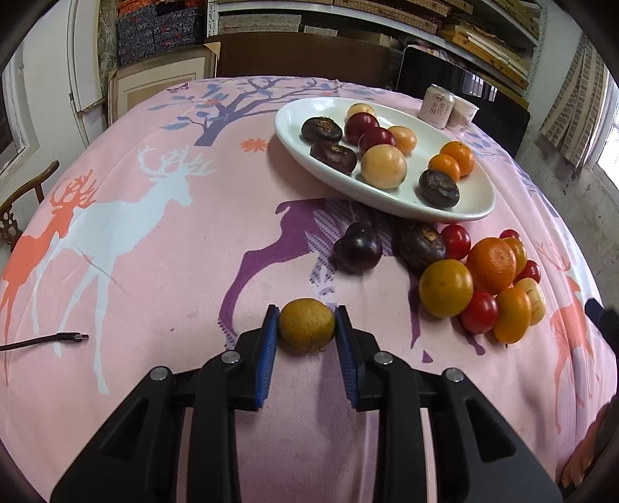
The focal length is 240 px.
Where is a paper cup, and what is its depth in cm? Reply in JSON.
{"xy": [464, 114], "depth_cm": 36.1}
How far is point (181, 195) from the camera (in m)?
0.18
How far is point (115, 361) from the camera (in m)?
0.09
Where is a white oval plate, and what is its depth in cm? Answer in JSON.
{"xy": [468, 205], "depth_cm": 19.9}
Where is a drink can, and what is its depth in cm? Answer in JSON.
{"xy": [437, 106], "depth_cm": 36.0}
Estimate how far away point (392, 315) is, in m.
0.14
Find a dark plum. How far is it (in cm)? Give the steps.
Location: (358, 248)
Opposite edges: (342, 269), (375, 230)
Size in pixels = √((375 - 342)² + (269 - 230)²) = 51 px
Physical size ≈ 3.2 cm
Depth = focal length × physical size / size in pixels = 240 × 3.2 / 51 = 15.1 cm
